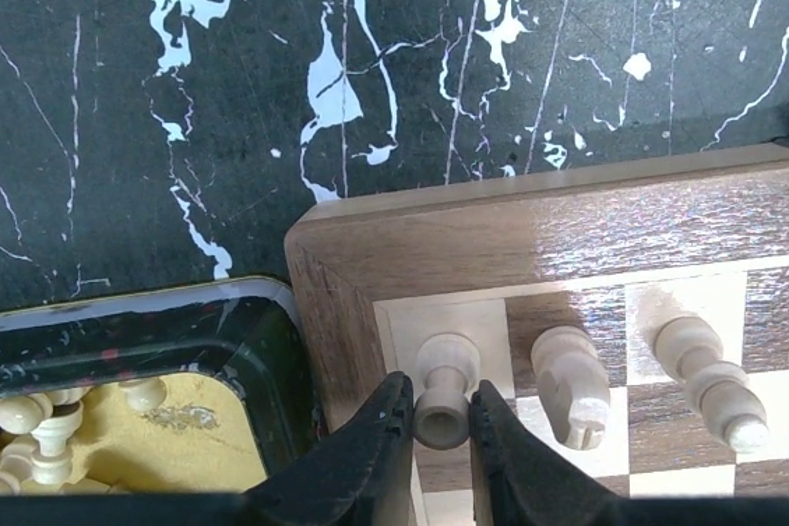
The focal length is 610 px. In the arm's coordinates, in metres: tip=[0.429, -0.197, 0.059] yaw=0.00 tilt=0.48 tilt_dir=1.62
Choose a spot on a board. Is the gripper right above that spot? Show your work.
Board: at (771, 236)
Spot straight below the gripper: (440, 390)
Offset right in the image ≈ 0.080 m
Offset up in the image ≈ 0.037 m
Image right, in the arm's axes = (cos(yaw), sin(yaw)) = (cos(0.00), sin(0.00)) = (1.000, 0.000)
Image up, in the arm's axes = (-sin(yaw), cos(yaw)) = (0.000, 1.000)
Move = offset right * image right + offset up * image up = 0.080 * (1.000, 0.000) + 0.037 * (0.000, 1.000) = (0.080, 0.037) m
Goal = tip + move = (0.429, -0.197) + (0.080, 0.037) = (0.509, -0.160) m
Distance to move = sqrt(0.080^2 + 0.037^2) = 0.088 m
Lined up (within 0.02 m)? 0.088 >= 0.02, so no
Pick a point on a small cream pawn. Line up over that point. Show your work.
Small cream pawn: at (18, 416)
Spot straight below the gripper: (440, 390)
Offset right in the image ≈ -0.118 m
Offset up in the image ≈ -0.016 m
Image right, in the arm's axes = (cos(yaw), sin(yaw)) = (cos(0.00), sin(0.00)) = (1.000, 0.000)
Image up, in the arm's axes = (-sin(yaw), cos(yaw)) = (0.000, 1.000)
Move = offset right * image right + offset up * image up = -0.118 * (1.000, 0.000) + (-0.016) * (0.000, 1.000) = (-0.118, -0.016) m
Goal = tip + move = (0.429, -0.197) + (-0.118, -0.016) = (0.311, -0.213) m
Distance to move = sqrt((-0.118)^2 + (-0.016)^2) = 0.119 m
Already lined up (within 0.02 m)? 0.119 >= 0.02, so no
